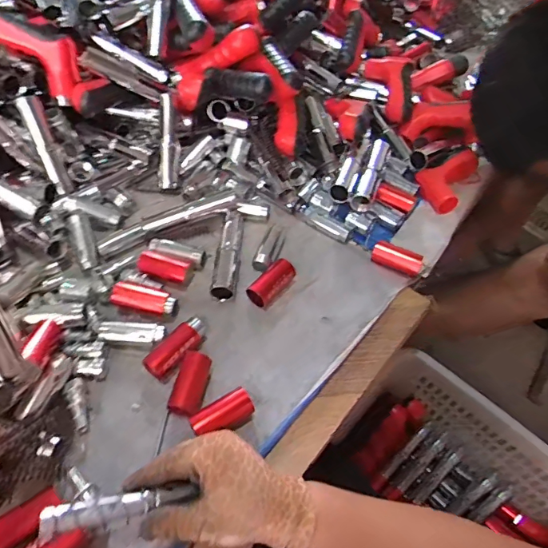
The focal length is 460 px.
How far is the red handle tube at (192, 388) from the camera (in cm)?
47.8
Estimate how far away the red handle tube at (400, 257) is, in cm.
60.2
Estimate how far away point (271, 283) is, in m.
0.548
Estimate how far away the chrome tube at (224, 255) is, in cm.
58.5
